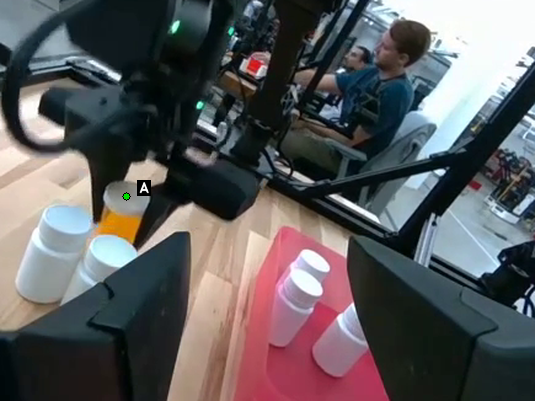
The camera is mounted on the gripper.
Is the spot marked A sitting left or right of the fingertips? Left.
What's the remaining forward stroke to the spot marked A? 0.212 meters.
